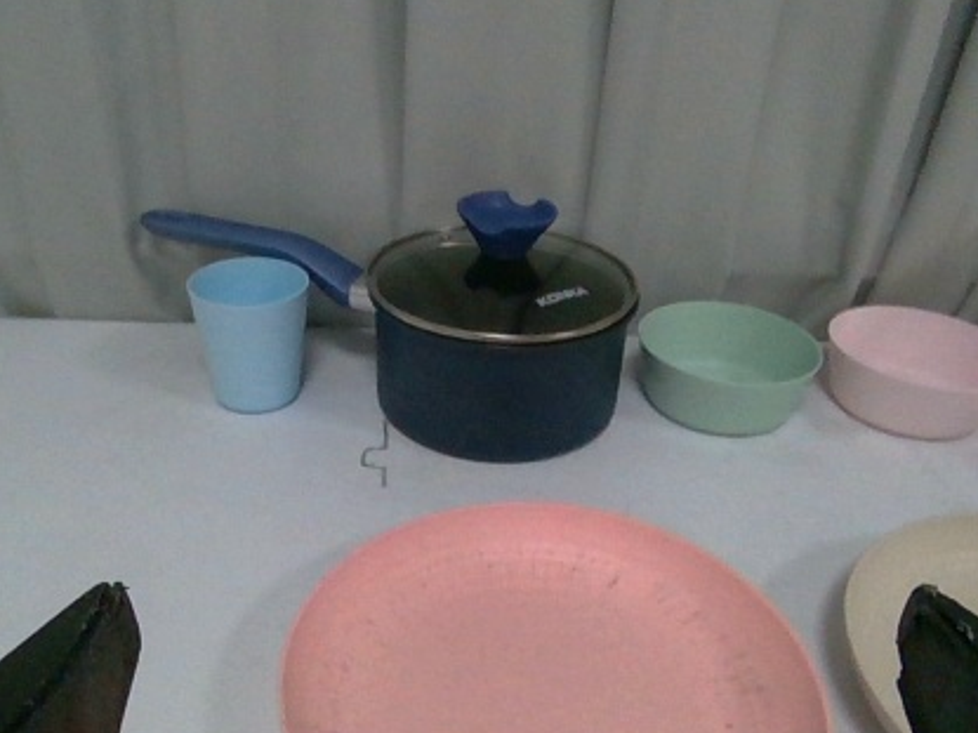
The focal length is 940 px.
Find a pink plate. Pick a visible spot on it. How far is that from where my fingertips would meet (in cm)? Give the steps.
Where the fingertips would meet: pixel (494, 593), depth ≈ 10.2 cm
Pink plate: pixel (562, 724), depth ≈ 41.2 cm
Ahead = object depth − fingertip depth = 41.2 − 10.2 = 31.0 cm
Right of the fingertips ≈ 5.7 cm
Down from the fingertips ≈ 12.3 cm
Total distance = √(ahead² + right² + down²) = √(31.0² + 5.7² + 12.3²) = 33.8 cm
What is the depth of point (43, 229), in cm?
66.6
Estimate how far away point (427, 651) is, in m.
0.445
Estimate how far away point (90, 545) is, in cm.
51.3
